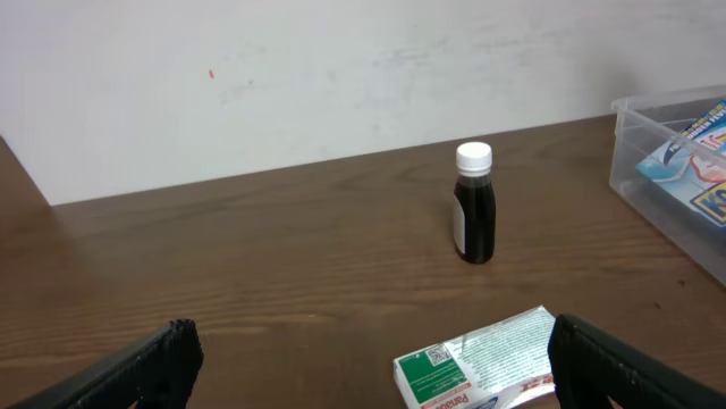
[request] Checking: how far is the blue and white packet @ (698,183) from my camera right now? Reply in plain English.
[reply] Around 299 mm.
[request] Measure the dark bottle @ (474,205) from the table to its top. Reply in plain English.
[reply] It's 113 mm tall.
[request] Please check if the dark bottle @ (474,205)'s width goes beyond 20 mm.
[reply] yes
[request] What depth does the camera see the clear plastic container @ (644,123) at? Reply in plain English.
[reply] The depth is 347 mm.
